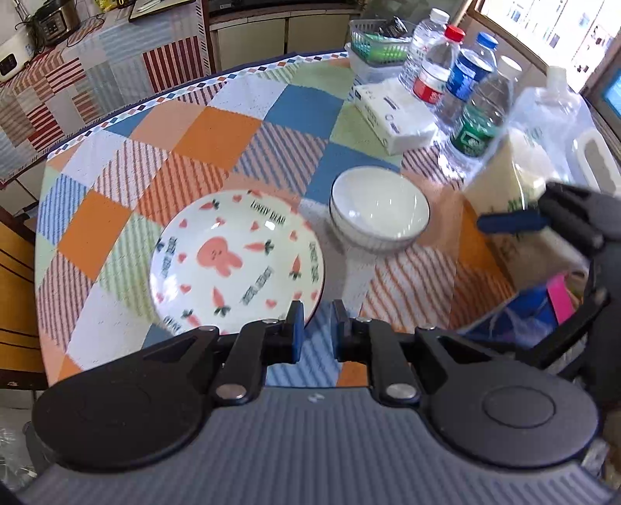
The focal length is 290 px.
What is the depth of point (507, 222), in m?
0.18
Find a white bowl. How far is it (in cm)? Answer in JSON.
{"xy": [378, 209], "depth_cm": 33.4}
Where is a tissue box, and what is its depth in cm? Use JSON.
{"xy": [402, 121], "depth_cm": 42.4}
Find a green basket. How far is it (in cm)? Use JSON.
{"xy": [378, 49], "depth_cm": 45.3}
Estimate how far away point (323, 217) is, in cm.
39.9
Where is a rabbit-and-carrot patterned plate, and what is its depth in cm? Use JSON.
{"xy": [231, 262], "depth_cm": 33.4}
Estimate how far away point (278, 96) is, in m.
0.50
